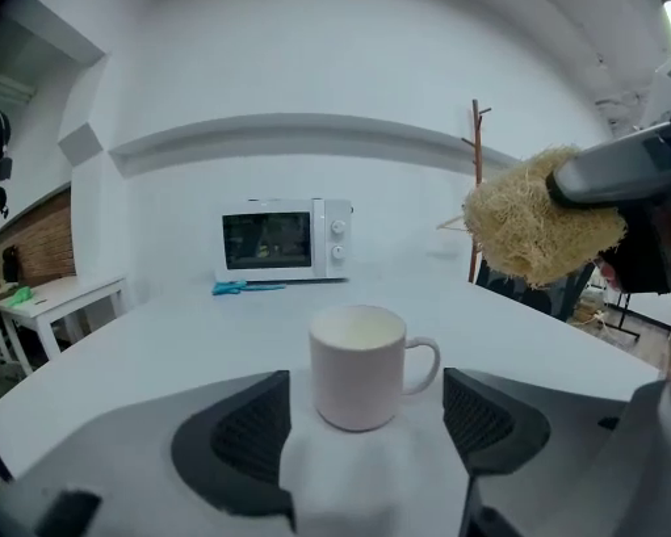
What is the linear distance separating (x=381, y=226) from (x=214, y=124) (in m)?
1.03

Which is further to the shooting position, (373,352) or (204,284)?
(204,284)

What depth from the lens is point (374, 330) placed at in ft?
0.44

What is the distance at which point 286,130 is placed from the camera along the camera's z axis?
37.12 inches

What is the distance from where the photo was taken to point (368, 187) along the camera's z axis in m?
1.01

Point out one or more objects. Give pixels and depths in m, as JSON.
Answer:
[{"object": "scrubber", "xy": [529, 225], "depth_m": 0.069}, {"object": "cup", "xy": [359, 368], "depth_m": 0.116}]

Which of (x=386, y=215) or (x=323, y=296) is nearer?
(x=323, y=296)

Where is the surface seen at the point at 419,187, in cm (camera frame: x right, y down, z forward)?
(47.0, -47.5, 102.4)

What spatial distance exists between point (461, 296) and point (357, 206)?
0.74 m

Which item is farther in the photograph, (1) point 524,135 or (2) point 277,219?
(1) point 524,135

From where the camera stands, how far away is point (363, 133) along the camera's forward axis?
0.96m

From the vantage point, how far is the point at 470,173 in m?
1.02

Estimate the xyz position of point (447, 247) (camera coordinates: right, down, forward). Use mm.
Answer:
(682, -135, 1093)

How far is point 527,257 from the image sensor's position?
0.07 metres

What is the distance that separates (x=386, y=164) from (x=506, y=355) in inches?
41.72

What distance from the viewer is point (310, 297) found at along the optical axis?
49.2 cm

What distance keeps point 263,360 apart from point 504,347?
34.9cm

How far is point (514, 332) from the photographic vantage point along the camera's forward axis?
248 mm
